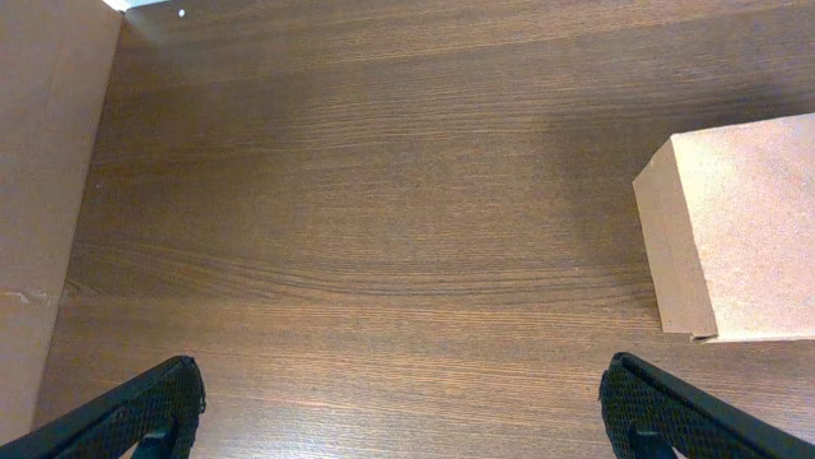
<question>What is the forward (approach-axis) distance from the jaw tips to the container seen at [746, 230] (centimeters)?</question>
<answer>~15.8 cm</answer>
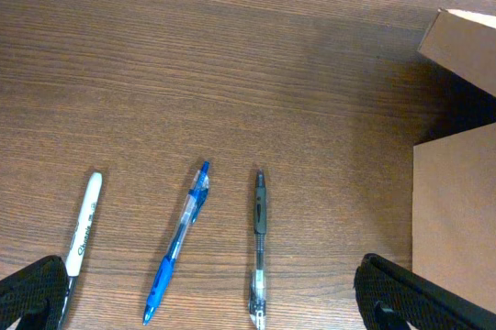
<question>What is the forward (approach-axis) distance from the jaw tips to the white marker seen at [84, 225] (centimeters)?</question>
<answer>~12.9 cm</answer>
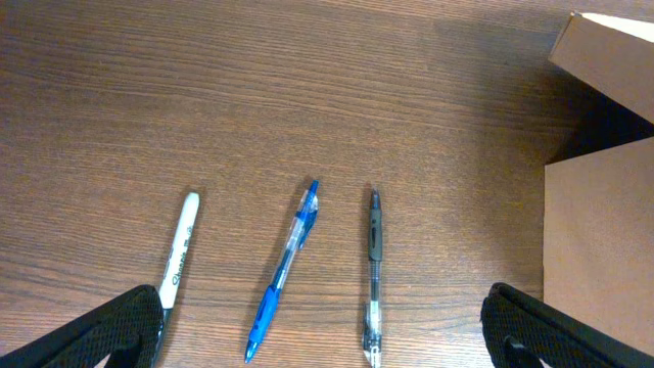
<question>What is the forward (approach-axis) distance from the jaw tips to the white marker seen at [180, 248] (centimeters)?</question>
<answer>~13.0 cm</answer>
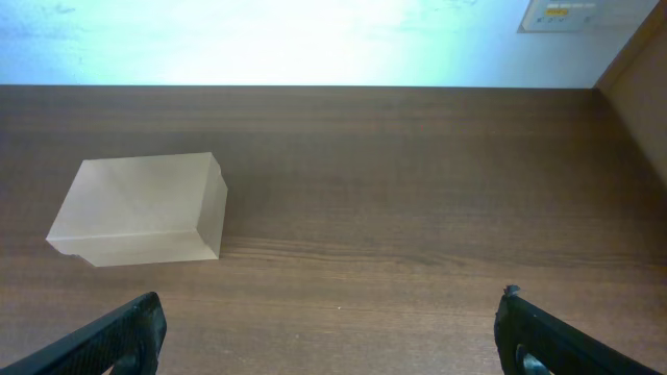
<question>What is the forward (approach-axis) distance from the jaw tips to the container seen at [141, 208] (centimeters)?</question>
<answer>~32.4 cm</answer>
